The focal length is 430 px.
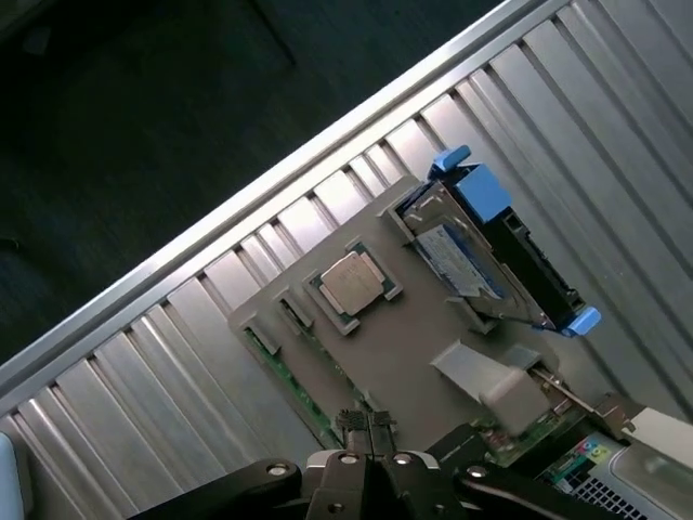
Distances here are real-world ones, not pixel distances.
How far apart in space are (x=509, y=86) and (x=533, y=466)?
0.340 m

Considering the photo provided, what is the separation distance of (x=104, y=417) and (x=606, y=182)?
19.57 inches

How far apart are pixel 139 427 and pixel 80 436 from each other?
51 millimetres

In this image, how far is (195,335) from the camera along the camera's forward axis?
37.0 centimetres

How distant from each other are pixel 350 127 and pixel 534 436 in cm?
28.8

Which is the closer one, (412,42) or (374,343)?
(374,343)

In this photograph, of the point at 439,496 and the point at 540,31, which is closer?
the point at 439,496

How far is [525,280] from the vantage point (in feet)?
0.738

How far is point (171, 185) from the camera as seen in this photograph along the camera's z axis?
4.002 ft

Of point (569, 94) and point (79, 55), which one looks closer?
point (569, 94)

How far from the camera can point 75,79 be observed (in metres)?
1.237

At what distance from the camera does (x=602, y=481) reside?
31.2cm

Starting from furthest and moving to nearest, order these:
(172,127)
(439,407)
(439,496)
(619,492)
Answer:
(172,127) > (439,407) > (619,492) > (439,496)

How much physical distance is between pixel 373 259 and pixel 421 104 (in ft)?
0.493

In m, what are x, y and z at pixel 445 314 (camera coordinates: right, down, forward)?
(0.087, 0.043, 0.371)

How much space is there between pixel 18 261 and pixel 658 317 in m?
1.461

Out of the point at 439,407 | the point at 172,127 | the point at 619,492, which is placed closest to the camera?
the point at 619,492

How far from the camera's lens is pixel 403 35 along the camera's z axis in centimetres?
127.0

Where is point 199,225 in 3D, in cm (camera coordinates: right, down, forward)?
(-12.8, -3.4, 37.5)

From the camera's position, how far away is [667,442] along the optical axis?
0.937 ft

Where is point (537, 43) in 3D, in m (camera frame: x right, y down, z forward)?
(0.179, -0.206, 0.394)

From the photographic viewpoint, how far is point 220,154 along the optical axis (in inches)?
48.43

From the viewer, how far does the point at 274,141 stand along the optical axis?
1.237 meters
